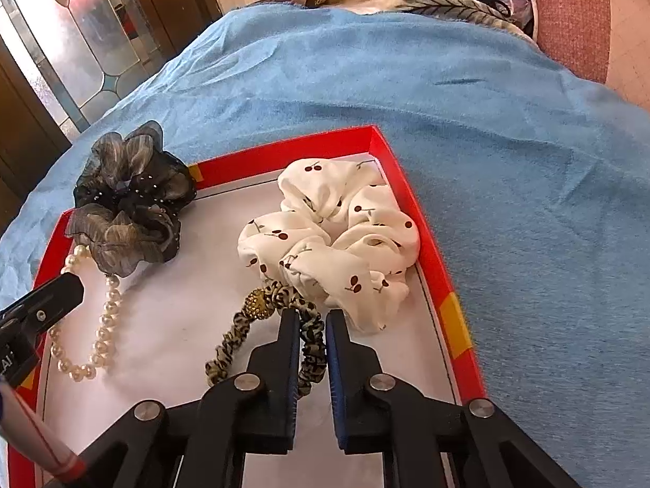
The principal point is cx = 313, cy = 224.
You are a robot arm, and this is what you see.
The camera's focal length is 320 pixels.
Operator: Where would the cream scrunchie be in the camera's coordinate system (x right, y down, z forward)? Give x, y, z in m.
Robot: (0.015, 0.003, 0.144)
